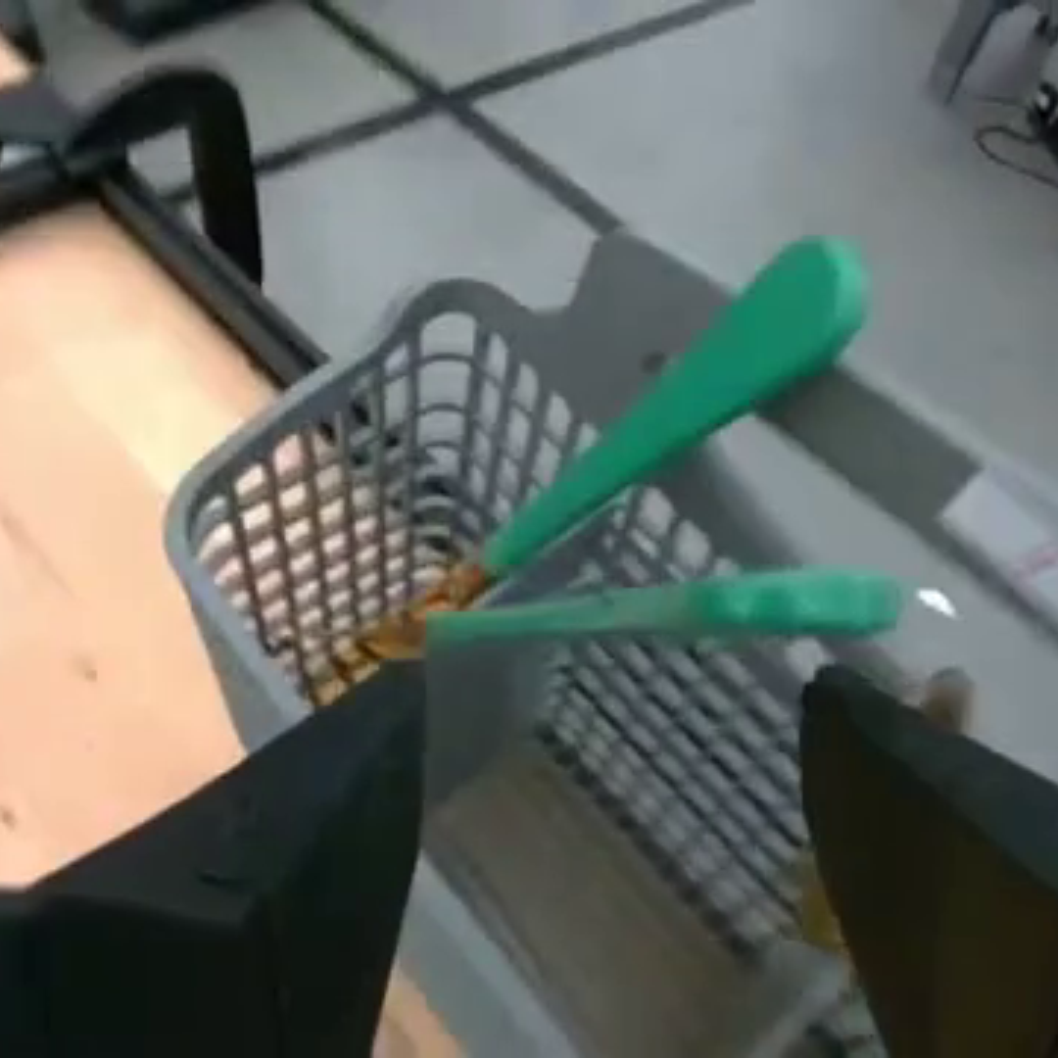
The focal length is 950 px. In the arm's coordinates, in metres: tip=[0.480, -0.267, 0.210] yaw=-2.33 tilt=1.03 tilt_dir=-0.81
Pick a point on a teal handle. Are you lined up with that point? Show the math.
Teal handle: pixel (777, 336)
Where the gripper would land if lowered vertically: (510, 1038)
Offset right in the picture ≈ 0.029 m
Offset up in the picture ≈ 0.065 m
Picture right, in the arm's axes = (cos(yaw), sin(yaw)) = (cos(-2.33), sin(-2.33)) = (-0.688, -0.725)
Picture up, in the arm's axes = (-sin(yaw), cos(yaw)) = (0.725, -0.688)
Move = offset right × picture right + offset up × picture up = 0.029 × (-0.688, -0.725) + 0.065 × (0.725, -0.688) = (0.027, -0.066) m
Target = tip + move = (0.480, -0.267) + (0.027, -0.066) = (0.507, -0.333) m
Distance to move = √(0.027² + (-0.066)²) = 0.071 m
Lined up (within 0.02 m)? 0.071 ≥ 0.02, so no
